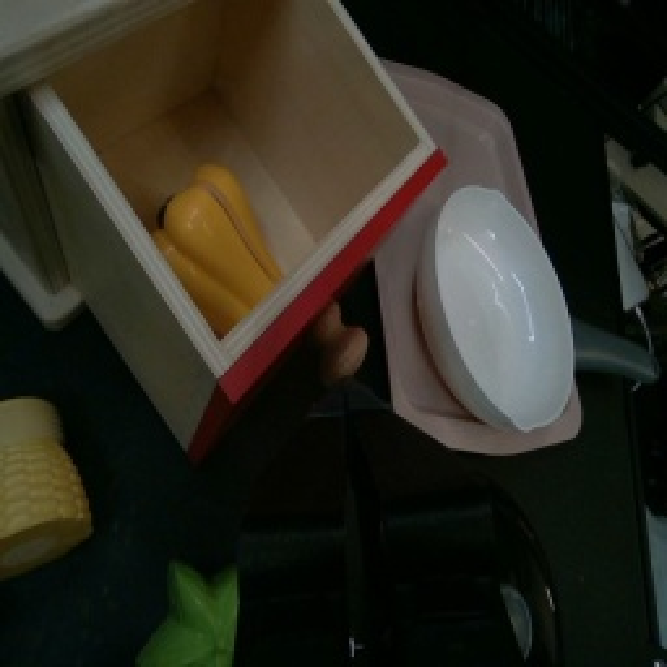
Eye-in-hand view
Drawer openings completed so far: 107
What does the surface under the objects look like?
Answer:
a dark, black tabletop
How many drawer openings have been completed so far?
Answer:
107 drawer openings
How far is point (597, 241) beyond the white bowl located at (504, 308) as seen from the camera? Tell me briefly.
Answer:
It's 3.8 inches farther away.
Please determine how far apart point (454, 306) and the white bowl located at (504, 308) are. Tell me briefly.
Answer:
Looks like 1.6 inches.
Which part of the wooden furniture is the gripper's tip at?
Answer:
the round wooden knob
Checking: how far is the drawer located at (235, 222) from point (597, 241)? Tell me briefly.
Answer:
It's about 14.2 inches.
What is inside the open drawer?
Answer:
a yellow toy pepper
